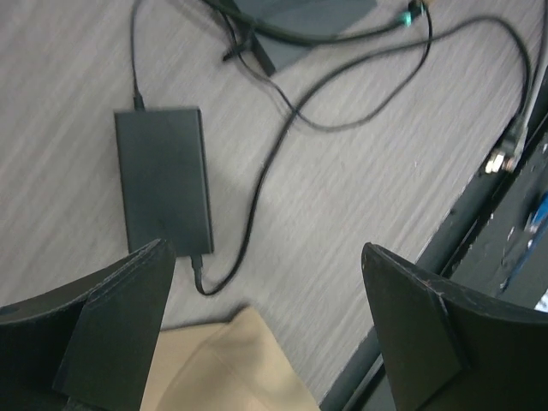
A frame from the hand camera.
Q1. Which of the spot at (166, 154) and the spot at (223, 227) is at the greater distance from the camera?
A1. Looks like the spot at (223, 227).

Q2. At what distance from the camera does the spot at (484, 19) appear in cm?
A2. The spot at (484, 19) sits about 31.1 centimetres away.

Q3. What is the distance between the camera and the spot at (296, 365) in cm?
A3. The depth is 30.6 centimetres.

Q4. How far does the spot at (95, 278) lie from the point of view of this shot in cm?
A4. That's 9.9 centimetres.

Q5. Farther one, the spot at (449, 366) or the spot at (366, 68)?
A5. the spot at (366, 68)

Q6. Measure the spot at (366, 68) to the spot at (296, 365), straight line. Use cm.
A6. approx 27.2 centimetres

